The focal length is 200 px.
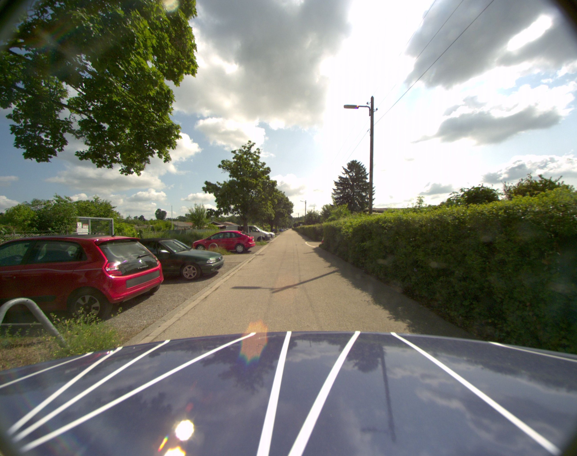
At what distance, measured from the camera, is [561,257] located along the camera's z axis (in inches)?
87.0

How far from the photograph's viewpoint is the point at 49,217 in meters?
8.99

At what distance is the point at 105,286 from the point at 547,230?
620cm

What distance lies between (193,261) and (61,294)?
121 inches

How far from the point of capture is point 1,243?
7406 millimetres

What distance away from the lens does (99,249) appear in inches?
150

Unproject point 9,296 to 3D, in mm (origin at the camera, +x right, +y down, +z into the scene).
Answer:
(-4704, 1116, 3401)

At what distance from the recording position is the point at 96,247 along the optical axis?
12.9ft

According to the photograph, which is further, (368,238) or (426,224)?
(368,238)

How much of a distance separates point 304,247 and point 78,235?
13.7 meters

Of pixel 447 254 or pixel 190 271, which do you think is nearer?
pixel 447 254

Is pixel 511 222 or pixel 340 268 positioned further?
pixel 340 268

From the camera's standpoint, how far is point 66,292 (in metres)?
3.41

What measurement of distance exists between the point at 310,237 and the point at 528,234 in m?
25.1

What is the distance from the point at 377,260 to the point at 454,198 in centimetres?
241

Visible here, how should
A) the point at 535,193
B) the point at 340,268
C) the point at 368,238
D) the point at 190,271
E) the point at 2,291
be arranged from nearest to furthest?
the point at 535,193
the point at 2,291
the point at 190,271
the point at 368,238
the point at 340,268

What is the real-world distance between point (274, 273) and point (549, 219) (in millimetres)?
6627

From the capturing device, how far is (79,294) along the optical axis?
341 cm

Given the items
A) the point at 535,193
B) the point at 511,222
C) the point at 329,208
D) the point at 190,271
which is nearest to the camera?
the point at 511,222

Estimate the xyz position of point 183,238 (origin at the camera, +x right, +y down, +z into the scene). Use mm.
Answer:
(-8924, 674, 17099)

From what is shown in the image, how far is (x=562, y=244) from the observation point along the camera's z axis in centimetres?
206

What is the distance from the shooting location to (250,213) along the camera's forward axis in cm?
1928

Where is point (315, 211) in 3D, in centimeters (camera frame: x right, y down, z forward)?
(663, -476, 5161)
